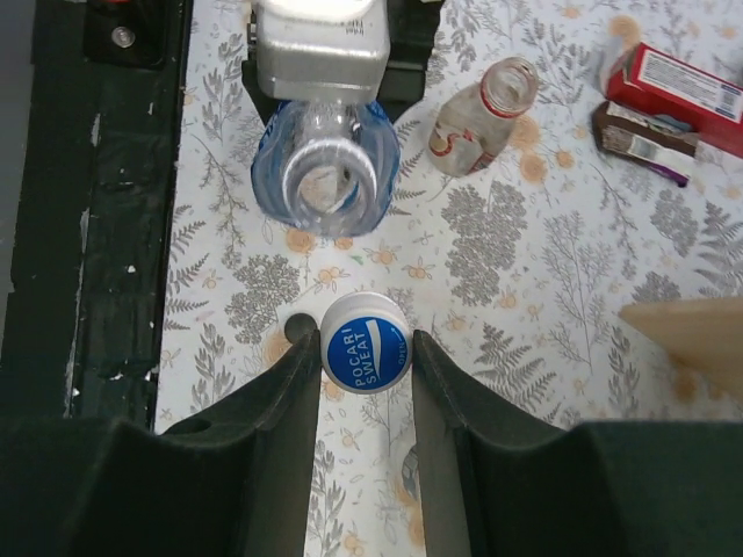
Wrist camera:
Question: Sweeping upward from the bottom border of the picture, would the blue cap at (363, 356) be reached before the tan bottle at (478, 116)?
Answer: yes

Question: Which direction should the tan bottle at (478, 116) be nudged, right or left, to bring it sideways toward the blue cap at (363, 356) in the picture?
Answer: left

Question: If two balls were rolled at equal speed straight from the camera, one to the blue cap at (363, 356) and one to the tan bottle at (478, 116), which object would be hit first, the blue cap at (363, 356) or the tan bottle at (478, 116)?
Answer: the blue cap

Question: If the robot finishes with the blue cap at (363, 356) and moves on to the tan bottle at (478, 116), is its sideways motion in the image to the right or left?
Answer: right

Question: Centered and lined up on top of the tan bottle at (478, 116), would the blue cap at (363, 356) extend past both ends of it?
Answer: no

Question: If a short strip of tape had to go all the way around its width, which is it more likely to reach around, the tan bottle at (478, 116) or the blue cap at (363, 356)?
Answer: the blue cap

